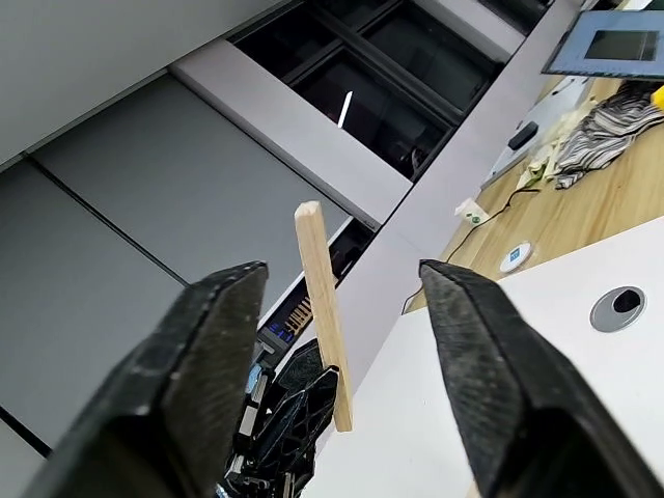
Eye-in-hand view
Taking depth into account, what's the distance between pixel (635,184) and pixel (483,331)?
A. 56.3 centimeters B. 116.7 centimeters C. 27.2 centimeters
A.

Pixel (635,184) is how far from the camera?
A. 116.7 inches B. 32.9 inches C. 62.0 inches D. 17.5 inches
D.

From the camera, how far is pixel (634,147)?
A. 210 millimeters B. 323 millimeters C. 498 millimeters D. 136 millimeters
C.

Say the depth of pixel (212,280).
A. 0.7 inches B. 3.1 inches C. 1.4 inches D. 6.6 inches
B.

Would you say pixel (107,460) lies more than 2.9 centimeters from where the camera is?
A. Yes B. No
A.

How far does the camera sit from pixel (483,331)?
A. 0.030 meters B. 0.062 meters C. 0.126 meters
B.

